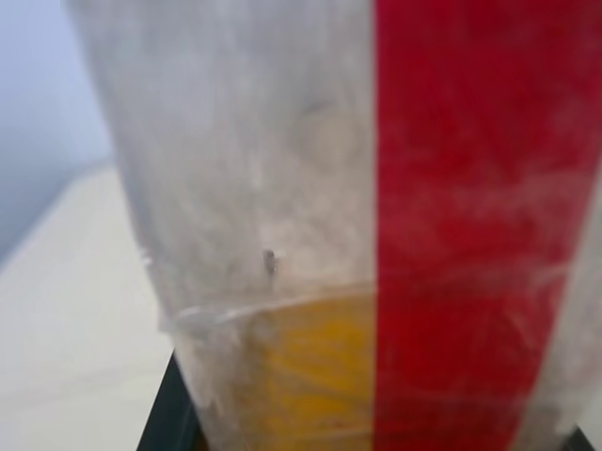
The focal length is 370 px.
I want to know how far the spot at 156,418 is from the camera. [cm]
6.3cm
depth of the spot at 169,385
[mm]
67mm
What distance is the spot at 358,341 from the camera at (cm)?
11.1cm
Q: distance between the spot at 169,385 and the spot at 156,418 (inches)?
0.2in
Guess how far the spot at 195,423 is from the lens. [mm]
60mm
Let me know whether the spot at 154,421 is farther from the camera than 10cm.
no
